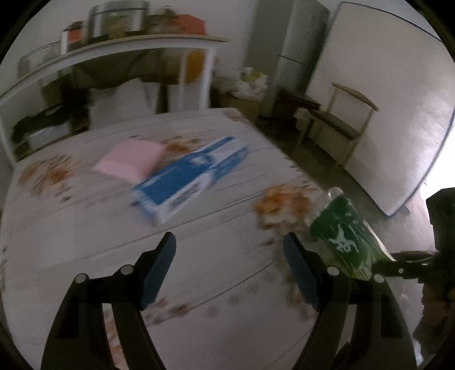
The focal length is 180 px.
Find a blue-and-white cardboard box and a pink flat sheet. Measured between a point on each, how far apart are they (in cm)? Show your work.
Blue-and-white cardboard box: pixel (188, 182), depth ≈ 21.4 cm
Pink flat sheet: pixel (131, 162), depth ≈ 23.5 cm
Offset in the image plane ≈ 10.2 cm
Depth offset = 23.5 - 21.4 = 2.1 cm
Straight-line distance = √(offset in the image plane² + depth offset²) = √(10.2² + 2.1²) = 10.4 cm
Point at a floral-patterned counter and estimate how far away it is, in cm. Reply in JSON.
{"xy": [85, 228], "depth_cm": 17.0}
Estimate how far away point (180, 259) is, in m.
0.173
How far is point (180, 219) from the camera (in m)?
0.209
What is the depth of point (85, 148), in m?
0.281
